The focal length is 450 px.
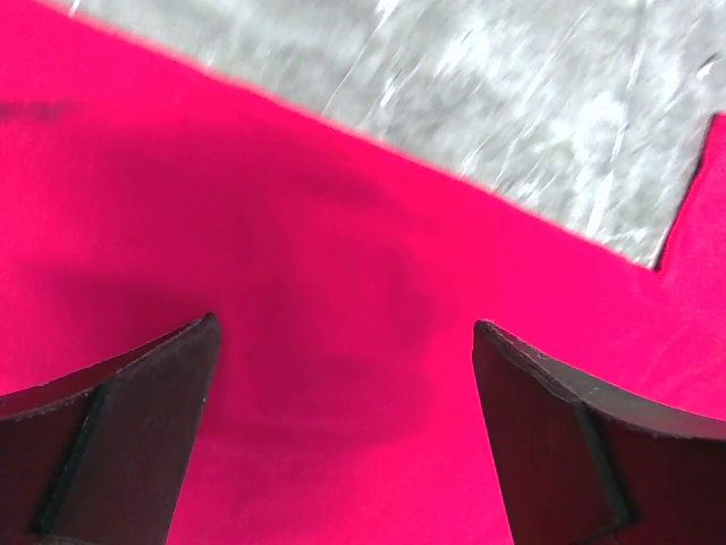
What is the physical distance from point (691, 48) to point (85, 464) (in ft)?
0.997

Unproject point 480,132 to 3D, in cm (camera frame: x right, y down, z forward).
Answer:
(4.9, -5.9, 18.3)

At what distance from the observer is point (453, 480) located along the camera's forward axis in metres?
0.215

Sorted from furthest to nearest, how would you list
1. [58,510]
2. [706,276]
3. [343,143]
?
[706,276]
[343,143]
[58,510]

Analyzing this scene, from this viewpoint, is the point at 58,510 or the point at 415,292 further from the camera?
the point at 415,292

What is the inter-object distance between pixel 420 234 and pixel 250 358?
0.265ft

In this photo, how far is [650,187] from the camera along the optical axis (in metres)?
0.237

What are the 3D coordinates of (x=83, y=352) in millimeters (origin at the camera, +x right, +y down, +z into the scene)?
(-84, 23, 134)

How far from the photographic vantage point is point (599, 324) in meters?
0.240

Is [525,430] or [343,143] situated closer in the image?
[525,430]

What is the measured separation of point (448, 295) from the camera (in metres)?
0.191

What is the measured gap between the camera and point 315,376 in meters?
0.172

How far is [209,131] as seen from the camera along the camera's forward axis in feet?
0.446

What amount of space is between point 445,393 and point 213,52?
0.530ft

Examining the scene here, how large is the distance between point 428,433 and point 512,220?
0.340 ft

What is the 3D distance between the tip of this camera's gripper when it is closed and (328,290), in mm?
21

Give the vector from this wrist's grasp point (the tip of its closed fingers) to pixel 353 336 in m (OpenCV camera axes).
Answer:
(0.003, 0.006, 0.025)

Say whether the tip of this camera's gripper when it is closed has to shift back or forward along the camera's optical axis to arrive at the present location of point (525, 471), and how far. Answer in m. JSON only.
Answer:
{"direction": "back", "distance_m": 0.049}

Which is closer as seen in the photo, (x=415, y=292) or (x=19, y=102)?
(x=19, y=102)

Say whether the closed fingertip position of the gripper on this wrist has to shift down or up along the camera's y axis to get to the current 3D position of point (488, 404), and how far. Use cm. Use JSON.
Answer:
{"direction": "down", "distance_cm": 2.0}

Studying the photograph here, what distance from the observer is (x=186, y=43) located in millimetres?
131

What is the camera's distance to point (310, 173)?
0.153 meters

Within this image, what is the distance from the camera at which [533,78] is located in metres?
0.188

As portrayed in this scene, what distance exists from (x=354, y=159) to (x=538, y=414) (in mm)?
105

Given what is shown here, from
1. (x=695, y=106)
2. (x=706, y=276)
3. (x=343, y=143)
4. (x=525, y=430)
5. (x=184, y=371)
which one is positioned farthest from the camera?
(x=706, y=276)

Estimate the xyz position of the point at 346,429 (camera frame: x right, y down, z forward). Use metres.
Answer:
(-0.006, 0.064, 0.183)

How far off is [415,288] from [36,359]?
0.428 ft
